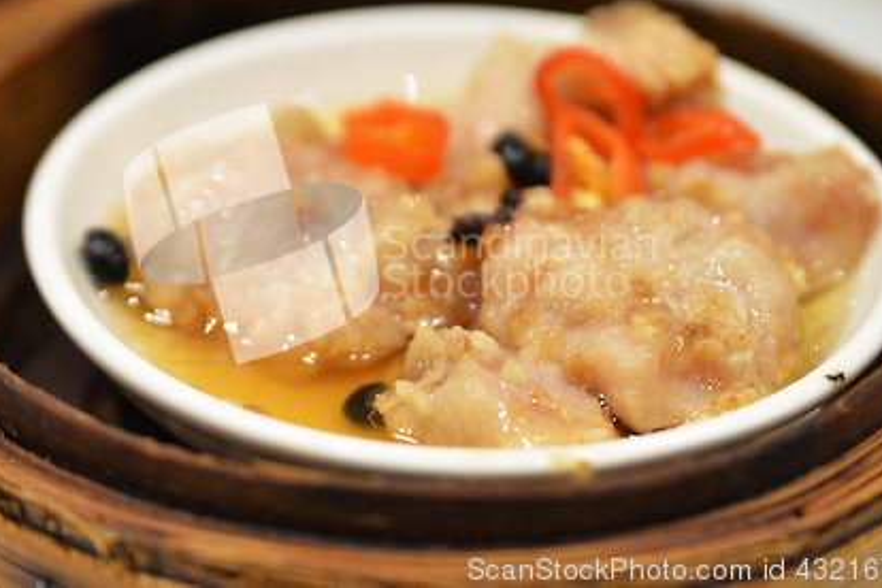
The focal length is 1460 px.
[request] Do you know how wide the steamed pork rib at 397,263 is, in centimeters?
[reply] The steamed pork rib at 397,263: about 4.5 cm.
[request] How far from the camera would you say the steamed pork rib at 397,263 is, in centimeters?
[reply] The depth is 19.8 cm.
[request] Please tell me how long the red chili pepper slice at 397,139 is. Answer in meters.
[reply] About 0.016 m, I think.
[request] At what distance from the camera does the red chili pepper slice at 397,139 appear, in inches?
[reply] 8.8 in or so.
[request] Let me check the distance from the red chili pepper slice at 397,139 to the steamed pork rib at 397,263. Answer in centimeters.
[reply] 3.2 cm or so.
